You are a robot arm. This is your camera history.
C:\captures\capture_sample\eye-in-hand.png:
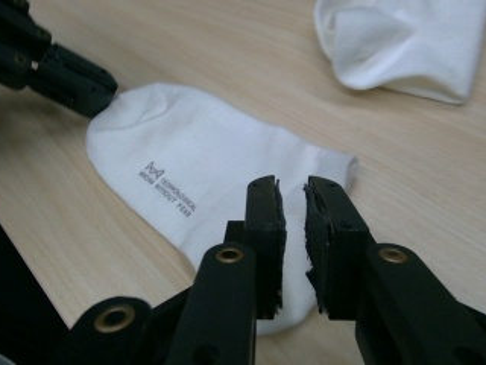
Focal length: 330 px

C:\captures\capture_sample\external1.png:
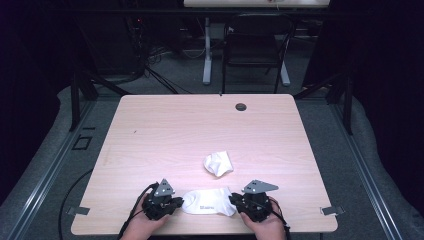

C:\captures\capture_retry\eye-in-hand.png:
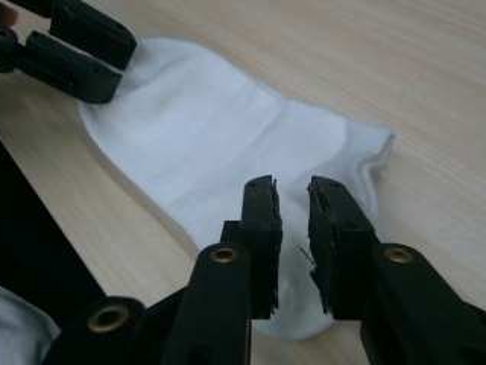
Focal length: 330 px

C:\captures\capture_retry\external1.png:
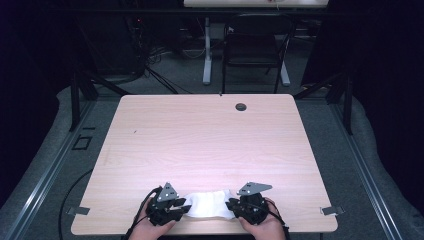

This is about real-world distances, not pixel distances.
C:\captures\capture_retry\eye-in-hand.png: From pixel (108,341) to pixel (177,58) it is 6.8 inches.
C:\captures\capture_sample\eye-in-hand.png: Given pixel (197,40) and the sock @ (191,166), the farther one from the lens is pixel (197,40).
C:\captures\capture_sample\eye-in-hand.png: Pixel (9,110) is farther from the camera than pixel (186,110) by 1.7 inches.
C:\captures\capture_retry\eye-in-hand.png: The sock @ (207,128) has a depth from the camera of 6.9 inches.
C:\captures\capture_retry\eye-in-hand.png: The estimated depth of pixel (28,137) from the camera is 8.2 inches.
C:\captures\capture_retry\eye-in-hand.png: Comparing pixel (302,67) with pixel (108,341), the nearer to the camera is pixel (108,341).
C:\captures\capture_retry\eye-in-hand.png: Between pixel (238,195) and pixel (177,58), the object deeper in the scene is pixel (177,58).
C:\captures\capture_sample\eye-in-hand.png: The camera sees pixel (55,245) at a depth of 7.0 inches.
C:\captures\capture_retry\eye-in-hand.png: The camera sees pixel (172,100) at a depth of 7.3 inches.
